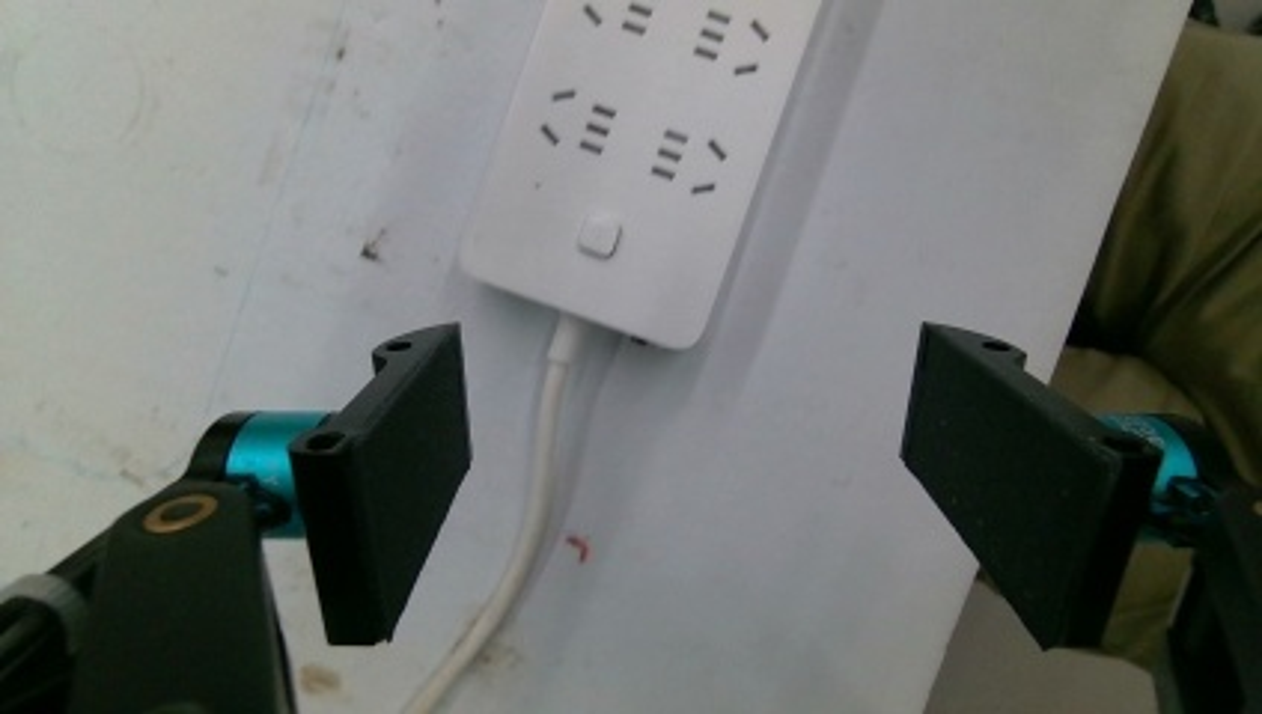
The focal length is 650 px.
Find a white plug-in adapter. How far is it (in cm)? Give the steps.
Location: (656, 84)
Opposite edges: (515, 93), (756, 179)
Size in pixels = √((756 - 515)² + (179 - 93)²) = 256 px
True size ≈ 8.5 cm
Distance from the camera = focal length × true size / size in pixels = 650 × 8.5 / 256 = 21.6 cm
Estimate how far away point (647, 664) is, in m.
0.249
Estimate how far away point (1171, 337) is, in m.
0.392
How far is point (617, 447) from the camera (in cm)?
24.6
